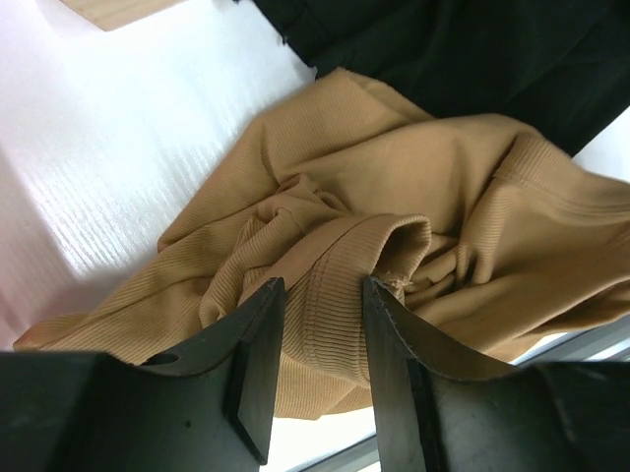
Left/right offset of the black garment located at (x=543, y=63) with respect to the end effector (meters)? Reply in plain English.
The side-to-side move that centers the gripper on the black garment located at (x=543, y=63) is 0.110 m to the right.
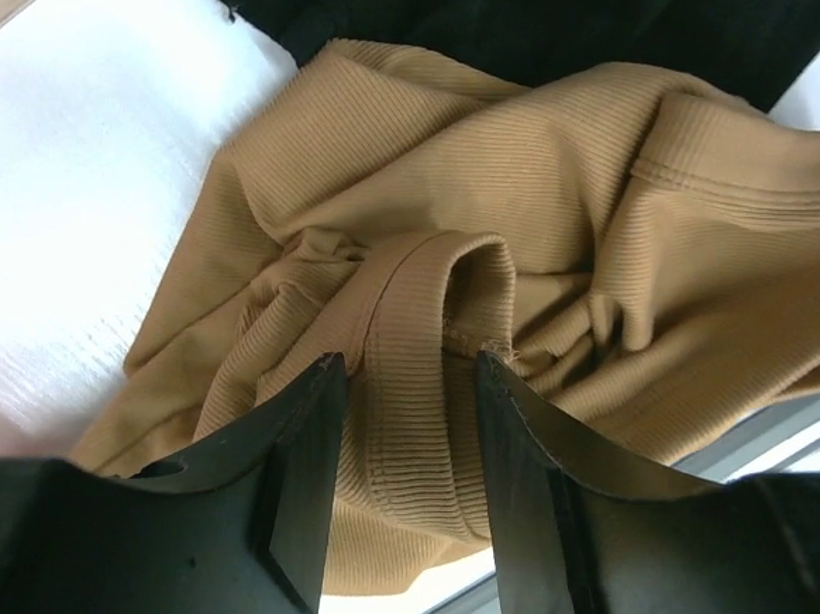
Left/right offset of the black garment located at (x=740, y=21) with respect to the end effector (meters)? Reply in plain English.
The side-to-side move that centers the gripper on the black garment located at (x=740, y=21) is 0.104 m to the right.
